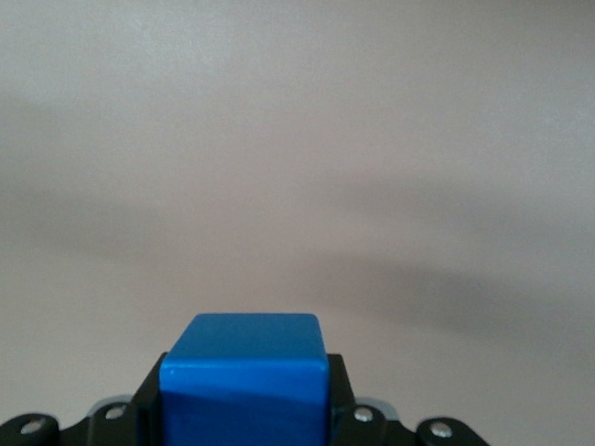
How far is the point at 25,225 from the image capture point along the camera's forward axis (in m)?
0.42

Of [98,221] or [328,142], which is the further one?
[98,221]

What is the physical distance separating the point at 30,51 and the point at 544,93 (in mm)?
453

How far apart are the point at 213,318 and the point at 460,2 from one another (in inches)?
12.82

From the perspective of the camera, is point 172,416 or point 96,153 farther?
point 96,153

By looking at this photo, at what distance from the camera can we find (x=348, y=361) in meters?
0.43

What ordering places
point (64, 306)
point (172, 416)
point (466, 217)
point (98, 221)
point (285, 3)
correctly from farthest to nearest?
point (64, 306) → point (98, 221) → point (466, 217) → point (285, 3) → point (172, 416)

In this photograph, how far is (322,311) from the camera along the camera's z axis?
16.62 inches

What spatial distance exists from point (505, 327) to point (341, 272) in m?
0.17

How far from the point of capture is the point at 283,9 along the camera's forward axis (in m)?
0.35

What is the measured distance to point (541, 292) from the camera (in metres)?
0.40

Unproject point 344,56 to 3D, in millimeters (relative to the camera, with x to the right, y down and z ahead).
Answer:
(39, -141, 361)

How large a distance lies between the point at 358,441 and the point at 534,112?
13.75 inches

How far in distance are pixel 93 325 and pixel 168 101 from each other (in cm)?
25.0

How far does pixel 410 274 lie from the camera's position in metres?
0.41

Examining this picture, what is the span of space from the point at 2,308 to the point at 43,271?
0.236 ft

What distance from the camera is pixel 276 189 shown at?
39.5 cm

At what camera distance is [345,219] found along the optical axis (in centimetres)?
39.7

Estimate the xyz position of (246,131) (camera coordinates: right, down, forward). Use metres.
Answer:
(-0.046, -0.082, 0.383)

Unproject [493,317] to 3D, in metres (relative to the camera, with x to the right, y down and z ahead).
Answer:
(0.186, 0.090, 0.411)

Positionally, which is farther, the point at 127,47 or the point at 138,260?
the point at 138,260

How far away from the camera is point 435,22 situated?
1.147 ft

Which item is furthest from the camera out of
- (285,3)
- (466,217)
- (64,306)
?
(64,306)
